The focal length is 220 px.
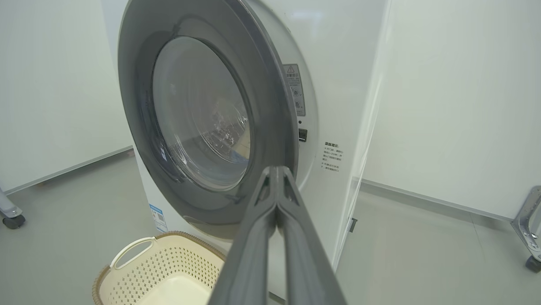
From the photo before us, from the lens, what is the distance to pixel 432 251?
0.69 meters

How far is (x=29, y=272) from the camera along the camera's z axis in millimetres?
537

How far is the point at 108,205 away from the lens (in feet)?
2.77

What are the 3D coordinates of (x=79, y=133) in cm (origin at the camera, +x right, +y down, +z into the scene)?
(-85.4, -8.5, 94.4)

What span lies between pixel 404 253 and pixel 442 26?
0.73 meters

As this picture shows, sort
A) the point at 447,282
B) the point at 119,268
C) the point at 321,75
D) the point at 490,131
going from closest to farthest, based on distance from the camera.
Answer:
1. the point at 321,75
2. the point at 119,268
3. the point at 447,282
4. the point at 490,131

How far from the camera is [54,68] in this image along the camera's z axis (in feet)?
2.75

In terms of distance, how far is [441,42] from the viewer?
69.8 cm

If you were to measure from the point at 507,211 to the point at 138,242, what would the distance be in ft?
3.94

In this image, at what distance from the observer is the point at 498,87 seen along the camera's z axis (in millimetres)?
663

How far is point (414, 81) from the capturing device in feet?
2.50

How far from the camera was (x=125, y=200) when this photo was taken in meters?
0.88

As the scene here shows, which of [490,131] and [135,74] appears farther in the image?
[490,131]

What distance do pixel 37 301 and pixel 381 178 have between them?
1.17 m

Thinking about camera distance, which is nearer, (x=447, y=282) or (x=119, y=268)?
(x=119, y=268)

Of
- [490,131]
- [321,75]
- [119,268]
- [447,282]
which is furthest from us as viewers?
[490,131]

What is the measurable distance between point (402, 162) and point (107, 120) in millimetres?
1337

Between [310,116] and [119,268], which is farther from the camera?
[119,268]

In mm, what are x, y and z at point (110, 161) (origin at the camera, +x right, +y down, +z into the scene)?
(-919, 49, 1214)

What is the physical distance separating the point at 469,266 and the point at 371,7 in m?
0.82

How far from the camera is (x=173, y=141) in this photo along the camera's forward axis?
0.52 meters

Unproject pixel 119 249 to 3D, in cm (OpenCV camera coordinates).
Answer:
(-48.0, 30.7, 64.5)

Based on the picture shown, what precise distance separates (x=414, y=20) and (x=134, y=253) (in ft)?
3.45
